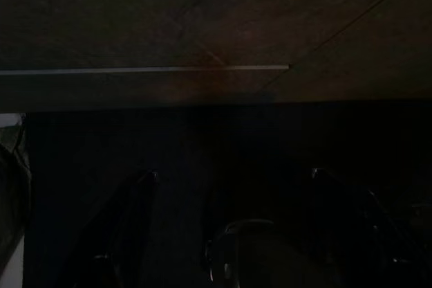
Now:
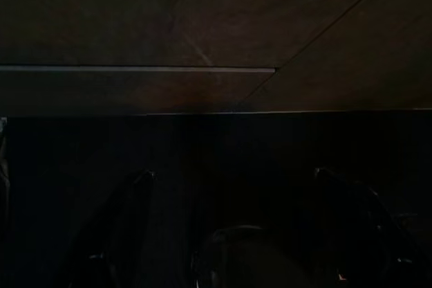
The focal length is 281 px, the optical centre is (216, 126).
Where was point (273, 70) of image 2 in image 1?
[286, 67]
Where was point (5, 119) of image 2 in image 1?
[23, 113]
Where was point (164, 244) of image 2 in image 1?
[180, 230]
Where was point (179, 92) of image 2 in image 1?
[191, 87]
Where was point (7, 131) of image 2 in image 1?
[26, 125]
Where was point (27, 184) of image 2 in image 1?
[50, 174]
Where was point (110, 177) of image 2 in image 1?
[127, 167]
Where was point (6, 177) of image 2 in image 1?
[30, 167]
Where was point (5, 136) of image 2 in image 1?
[24, 130]
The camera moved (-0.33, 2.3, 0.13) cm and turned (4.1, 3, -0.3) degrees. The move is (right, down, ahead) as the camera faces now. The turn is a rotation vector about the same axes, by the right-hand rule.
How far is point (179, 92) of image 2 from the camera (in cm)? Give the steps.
Match in image 1: (191, 87)
Lens distortion: small
Without the rotation = (191, 87) rotated by (-4.1, -3, 0.3) degrees = (176, 107)
Parallax in y = 107 - 92 = 15 px
Pixels from centre = 107 - 126 = -19 px
Depth = (focal length · move down - pixels from centre · move ahead) / parallax = (281 · 2.3 - (-19) · 0.13) / 15 = (646.3 - (-2.47)) / 15 = 648.77 / 15 = 43.3 cm
